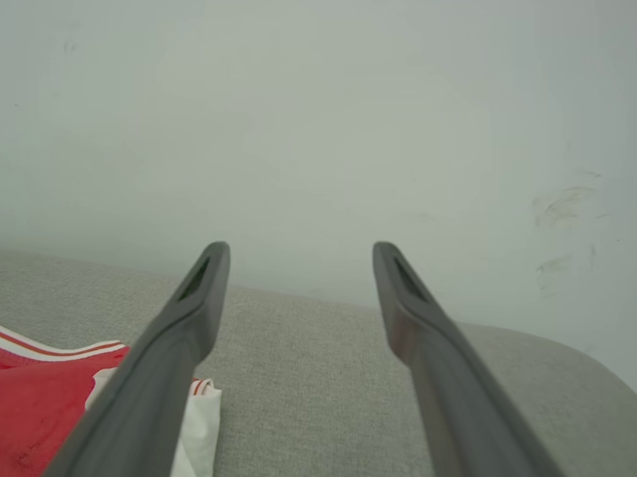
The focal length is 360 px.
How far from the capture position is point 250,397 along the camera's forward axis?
0.879ft

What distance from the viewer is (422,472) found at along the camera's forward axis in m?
0.240

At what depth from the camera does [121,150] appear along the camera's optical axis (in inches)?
21.12

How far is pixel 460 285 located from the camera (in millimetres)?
594

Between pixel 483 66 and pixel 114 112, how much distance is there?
1.726 feet

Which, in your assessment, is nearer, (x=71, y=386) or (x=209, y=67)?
(x=71, y=386)

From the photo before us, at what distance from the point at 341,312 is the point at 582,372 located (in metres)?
0.255

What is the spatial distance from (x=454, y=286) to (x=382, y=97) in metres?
0.317

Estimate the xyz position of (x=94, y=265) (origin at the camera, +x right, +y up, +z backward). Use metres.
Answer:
(-0.273, -0.033, -0.424)

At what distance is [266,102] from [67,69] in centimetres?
30.1

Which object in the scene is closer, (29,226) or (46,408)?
(46,408)

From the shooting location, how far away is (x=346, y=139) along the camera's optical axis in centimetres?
51.7

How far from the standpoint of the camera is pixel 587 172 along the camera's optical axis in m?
0.522

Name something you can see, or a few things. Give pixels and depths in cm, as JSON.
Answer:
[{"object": "pale wall", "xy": [298, 119], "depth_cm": 51.0}]

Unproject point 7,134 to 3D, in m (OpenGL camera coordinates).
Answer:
(-0.498, 0.167, -0.535)

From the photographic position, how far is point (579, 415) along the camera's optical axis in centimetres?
31.7

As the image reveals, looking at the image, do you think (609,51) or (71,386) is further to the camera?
(609,51)

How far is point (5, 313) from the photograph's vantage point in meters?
0.307
